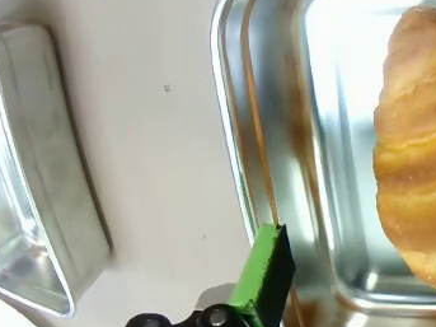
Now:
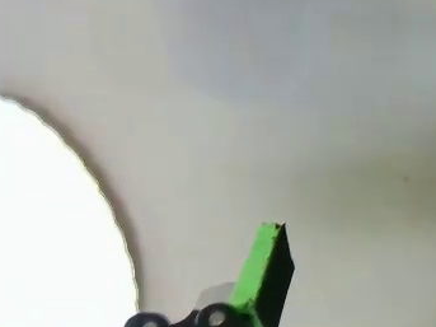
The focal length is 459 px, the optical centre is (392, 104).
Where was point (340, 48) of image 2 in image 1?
[158, 313]
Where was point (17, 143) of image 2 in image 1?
[22, 324]
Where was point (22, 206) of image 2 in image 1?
out of view
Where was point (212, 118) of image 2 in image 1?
out of view
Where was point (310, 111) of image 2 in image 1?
out of view
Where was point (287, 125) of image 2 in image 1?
out of view
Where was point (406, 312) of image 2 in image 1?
out of view
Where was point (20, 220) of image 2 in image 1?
out of view
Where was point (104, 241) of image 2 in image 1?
out of view
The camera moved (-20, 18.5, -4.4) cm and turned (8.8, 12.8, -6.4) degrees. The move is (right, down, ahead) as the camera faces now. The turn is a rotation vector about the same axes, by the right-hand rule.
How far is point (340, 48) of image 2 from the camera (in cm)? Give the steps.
Match in image 1: (158, 313)
Lens distortion: too large to triangulate
Estimated depth ≈ 24.0 cm
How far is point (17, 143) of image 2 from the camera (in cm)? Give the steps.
Match in image 1: (22, 324)
Lens distortion: too large to triangulate
Estimated depth ≈ 22.9 cm
